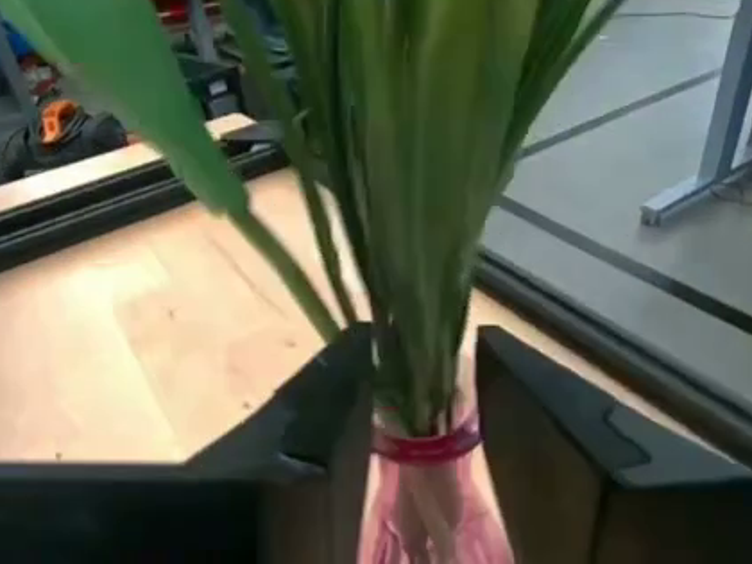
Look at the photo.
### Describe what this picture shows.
A gripper's dark jaws are on either side of a pinkish, see-through vase holding long green leaves and stems, above a light wooden table with a grey floor beyond it.

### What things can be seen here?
Green leaves and stems, pinkish vase, dark gripper jaws, wooden tabletop, grey floor, metal leg

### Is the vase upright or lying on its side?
Upright

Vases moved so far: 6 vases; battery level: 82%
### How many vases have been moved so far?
6 vases

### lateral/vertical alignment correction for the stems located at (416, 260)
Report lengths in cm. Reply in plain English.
That's 0.3 cm to the left and 2.0 cm up.

